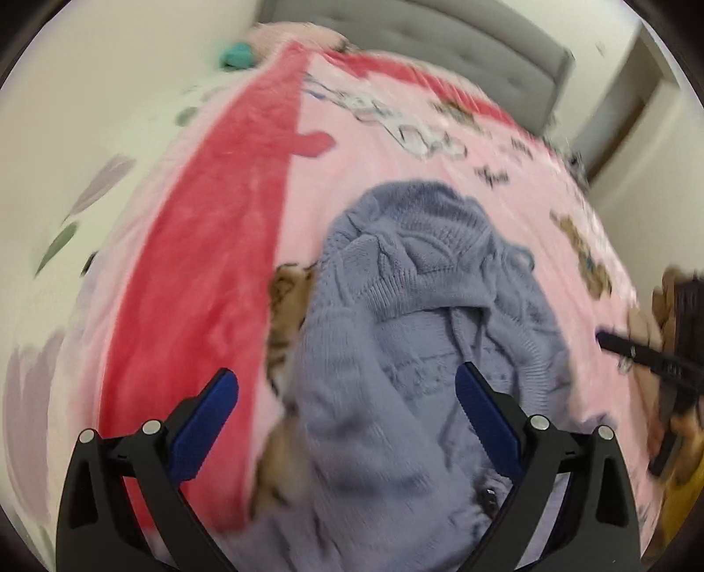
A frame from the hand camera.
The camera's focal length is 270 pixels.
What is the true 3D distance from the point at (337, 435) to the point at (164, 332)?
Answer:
about 5 inches
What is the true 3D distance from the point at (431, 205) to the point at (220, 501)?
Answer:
about 12 inches
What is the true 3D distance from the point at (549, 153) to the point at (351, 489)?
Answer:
about 54 inches
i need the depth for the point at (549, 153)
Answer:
about 33 inches
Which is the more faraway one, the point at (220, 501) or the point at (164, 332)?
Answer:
the point at (164, 332)
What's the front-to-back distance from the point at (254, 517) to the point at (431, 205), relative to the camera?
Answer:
about 5 inches
